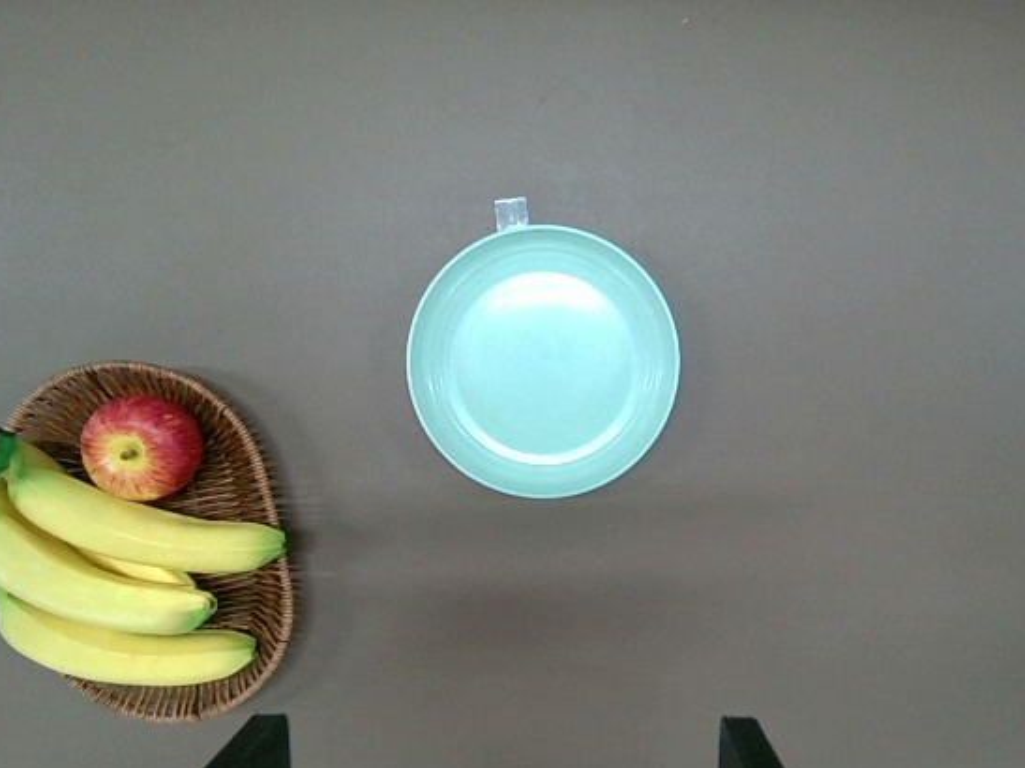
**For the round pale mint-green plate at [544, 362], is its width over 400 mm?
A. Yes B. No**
B.

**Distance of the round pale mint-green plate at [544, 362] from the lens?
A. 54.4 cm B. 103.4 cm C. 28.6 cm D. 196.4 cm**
A.

